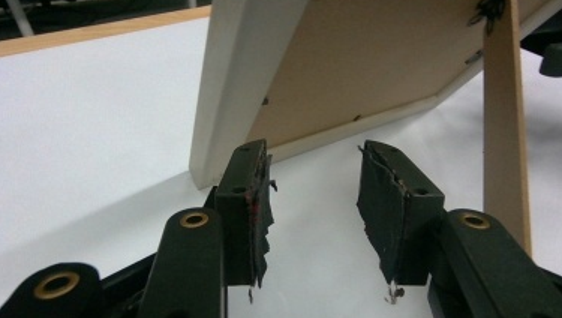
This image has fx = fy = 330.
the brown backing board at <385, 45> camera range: 174 mm
